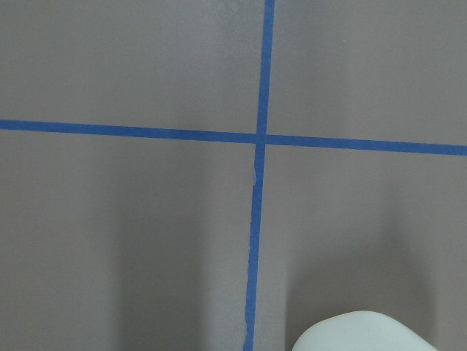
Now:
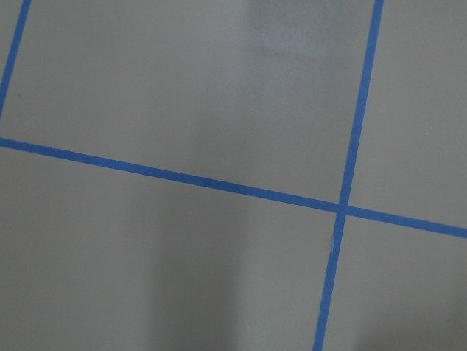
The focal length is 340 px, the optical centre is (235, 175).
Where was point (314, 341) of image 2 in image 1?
[248, 276]
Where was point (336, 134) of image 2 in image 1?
[246, 61]
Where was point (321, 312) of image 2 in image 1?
[251, 246]
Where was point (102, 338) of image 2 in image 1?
[31, 306]
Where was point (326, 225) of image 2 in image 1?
[246, 158]
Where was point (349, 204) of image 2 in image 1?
[267, 133]
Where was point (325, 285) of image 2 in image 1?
[252, 219]
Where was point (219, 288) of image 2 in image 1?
[144, 238]
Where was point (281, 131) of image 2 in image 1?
[188, 66]
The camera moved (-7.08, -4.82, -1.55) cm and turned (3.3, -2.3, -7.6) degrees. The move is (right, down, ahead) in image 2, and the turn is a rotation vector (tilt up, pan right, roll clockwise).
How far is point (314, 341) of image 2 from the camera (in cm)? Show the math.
In image 1: (248, 276)
Lens distortion: small
Without the rotation = (248, 276) rotated by (-3.3, 2.3, 7.6) degrees = (247, 300)
Disparity in x = 247 − 314 = -67 px
Pixels from centre = 247 − 235 = 12 px
Depth = (focal length × move right − pixels from centre × move ahead) ÷ disparity = (340 × (-7.08) − 12 × (-1.55)) ÷ (-67) = (-2407.2 − (-18.6)) ÷ (-67) = -2388.6 ÷ (-67) = 35.7 cm
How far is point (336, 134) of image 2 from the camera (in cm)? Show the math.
In image 1: (246, 61)
Lens distortion: small
Without the rotation = (246, 61) rotated by (-3.3, 2.3, 7.6) degrees = (273, 85)
Disparity in x = 273 − 336 = -63 px
Pixels from centre = 273 − 235 = 38 px
Depth = (focal length × move right − pixels from centre × move ahead) ÷ disparity = (340 × (-7.08) − 38 × (-1.55)) ÷ (-63) = (-2407.2 − (-58.9)) ÷ (-63) = -2348.3 ÷ (-63) = 37.3 cm
